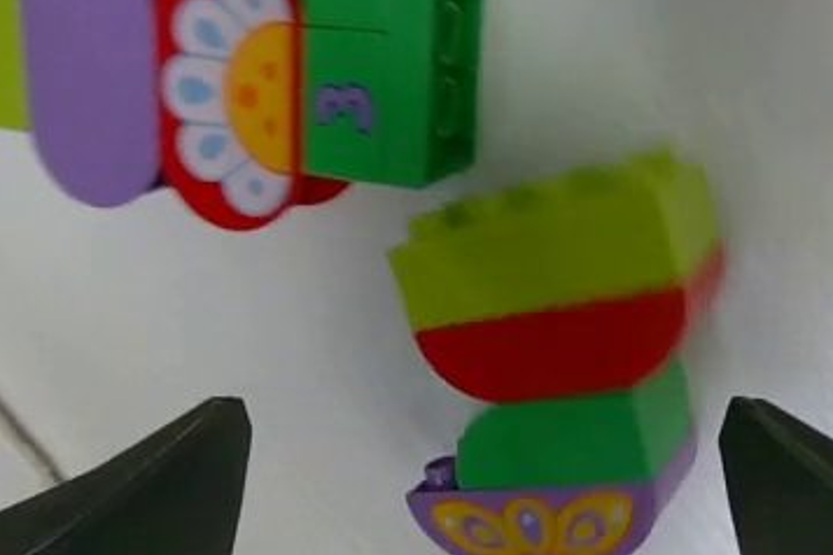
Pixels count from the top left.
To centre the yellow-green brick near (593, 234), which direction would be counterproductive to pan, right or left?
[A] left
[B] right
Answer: A
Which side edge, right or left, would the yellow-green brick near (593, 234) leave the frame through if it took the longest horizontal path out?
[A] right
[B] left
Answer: B
